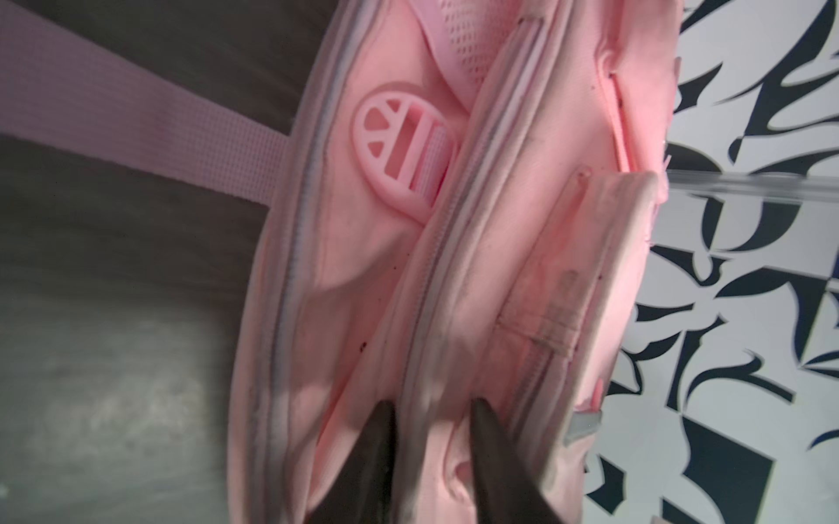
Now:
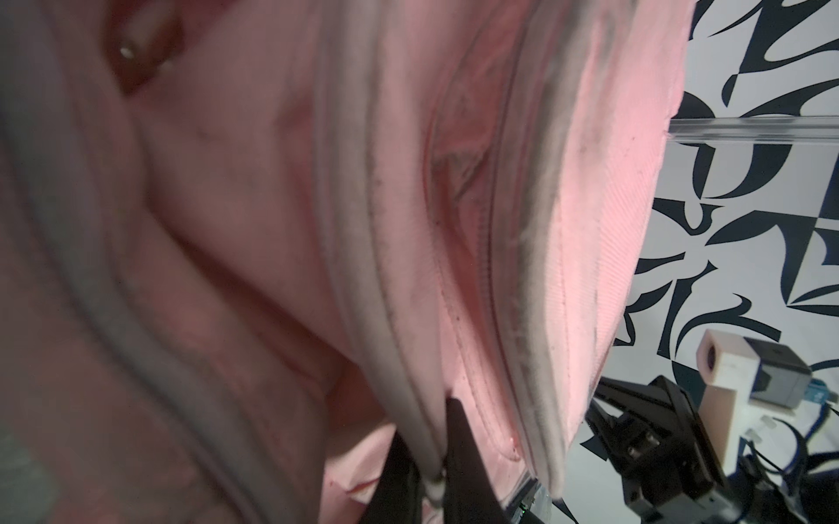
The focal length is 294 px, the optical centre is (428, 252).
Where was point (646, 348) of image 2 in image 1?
[654, 399]
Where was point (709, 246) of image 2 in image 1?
[719, 299]
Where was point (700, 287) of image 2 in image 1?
[709, 341]
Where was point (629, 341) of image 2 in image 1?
[637, 390]
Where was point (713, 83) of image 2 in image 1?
[718, 143]
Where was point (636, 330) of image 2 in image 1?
[644, 379]
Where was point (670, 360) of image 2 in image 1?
[679, 414]
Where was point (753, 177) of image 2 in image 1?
[762, 234]
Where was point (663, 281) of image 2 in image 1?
[671, 331]
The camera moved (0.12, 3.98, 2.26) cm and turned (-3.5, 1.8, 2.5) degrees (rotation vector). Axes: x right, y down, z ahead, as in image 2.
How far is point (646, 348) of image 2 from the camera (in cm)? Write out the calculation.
Match in image 1: (654, 399)
Lens distortion: small, but non-square pixels can throw off triangulation
Estimated depth ≈ 66.8 cm
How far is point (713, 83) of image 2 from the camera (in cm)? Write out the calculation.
Match in image 1: (718, 143)
Lens distortion: small, but non-square pixels can throw off triangulation
Estimated depth ≈ 54.3 cm
